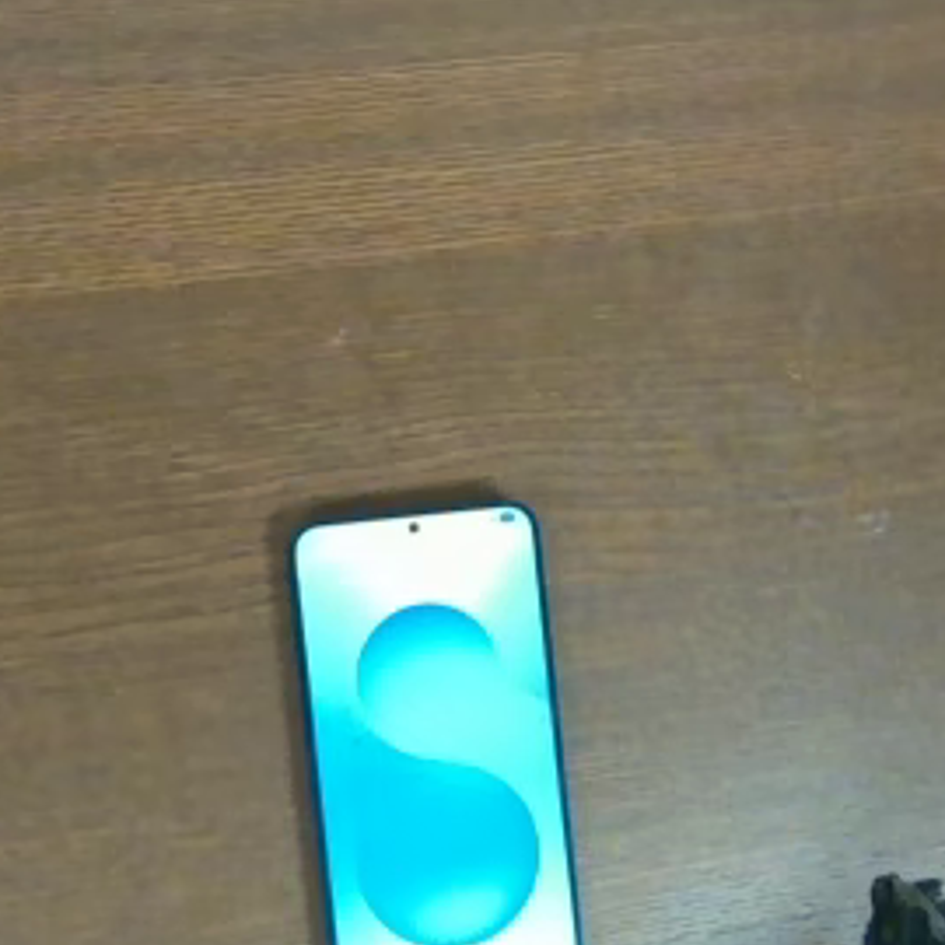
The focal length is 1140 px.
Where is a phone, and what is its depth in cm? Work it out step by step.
Pixel: (428, 677)
Edges: (318, 790), (561, 763)
Span in pixels = √((561 - 318)² + (790 - 763)²) = 244 px
True span ≈ 7.4 cm
Distance from the camera = focal length × true span / span in pixels = 1140 × 7.4 / 244 = 34.6 cm
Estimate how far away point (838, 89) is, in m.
0.372
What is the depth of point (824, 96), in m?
0.371
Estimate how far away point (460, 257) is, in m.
0.354
